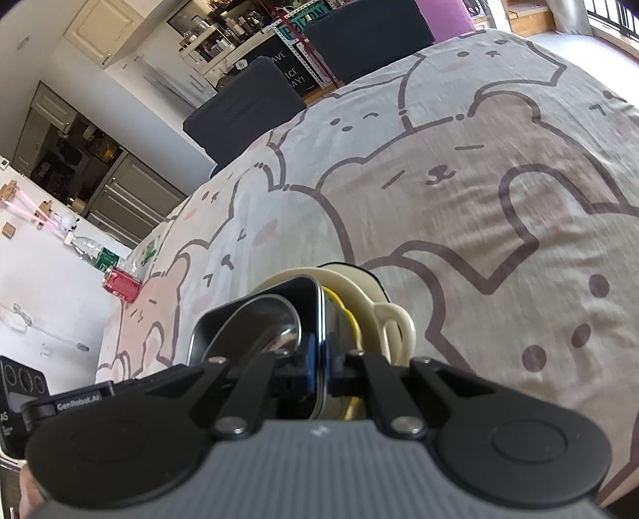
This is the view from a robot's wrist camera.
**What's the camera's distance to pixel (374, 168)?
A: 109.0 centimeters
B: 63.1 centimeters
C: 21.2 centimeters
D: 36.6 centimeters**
D

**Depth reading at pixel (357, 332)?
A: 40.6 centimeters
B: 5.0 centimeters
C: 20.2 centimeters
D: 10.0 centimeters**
C

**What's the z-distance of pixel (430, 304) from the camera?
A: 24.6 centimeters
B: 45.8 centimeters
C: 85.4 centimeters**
A

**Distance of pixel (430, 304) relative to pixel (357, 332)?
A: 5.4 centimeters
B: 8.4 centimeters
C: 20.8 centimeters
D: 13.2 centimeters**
B

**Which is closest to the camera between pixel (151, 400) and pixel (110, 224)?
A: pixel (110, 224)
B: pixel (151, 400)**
B

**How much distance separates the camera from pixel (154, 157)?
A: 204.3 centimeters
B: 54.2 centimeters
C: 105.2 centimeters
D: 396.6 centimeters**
A

